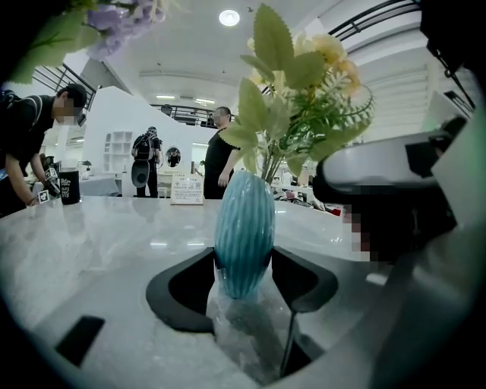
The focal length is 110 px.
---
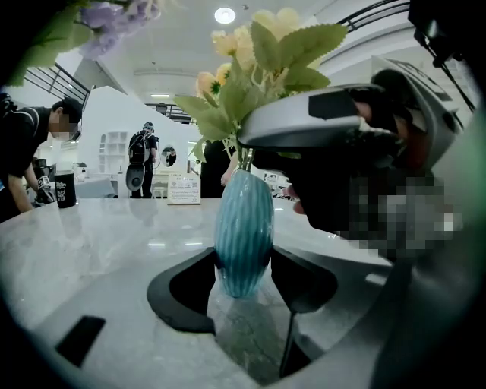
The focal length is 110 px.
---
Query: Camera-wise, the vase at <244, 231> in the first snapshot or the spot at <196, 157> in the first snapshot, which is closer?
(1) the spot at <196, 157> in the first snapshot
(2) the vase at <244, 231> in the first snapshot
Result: 2
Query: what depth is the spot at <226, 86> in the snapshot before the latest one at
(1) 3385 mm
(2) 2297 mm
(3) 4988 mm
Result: 3
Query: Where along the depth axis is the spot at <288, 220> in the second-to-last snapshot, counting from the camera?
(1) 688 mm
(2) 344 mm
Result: 2
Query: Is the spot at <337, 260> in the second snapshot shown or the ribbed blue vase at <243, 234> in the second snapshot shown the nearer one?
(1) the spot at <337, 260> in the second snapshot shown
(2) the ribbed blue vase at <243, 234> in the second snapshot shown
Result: 2
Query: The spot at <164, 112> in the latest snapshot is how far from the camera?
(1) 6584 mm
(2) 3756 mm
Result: 2
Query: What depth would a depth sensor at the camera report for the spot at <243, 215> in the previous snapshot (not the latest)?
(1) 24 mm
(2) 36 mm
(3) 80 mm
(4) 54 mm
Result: 3
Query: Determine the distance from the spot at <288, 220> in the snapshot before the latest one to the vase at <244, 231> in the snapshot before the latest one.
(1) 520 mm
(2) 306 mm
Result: 2
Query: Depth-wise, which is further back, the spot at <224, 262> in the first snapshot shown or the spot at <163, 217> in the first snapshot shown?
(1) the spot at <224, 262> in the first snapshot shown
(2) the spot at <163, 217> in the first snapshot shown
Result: 2
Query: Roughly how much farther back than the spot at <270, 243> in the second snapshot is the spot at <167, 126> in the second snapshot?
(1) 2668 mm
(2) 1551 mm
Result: 1
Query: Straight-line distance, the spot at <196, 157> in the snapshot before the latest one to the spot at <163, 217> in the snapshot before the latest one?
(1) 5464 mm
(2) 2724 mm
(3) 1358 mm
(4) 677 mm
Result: 1
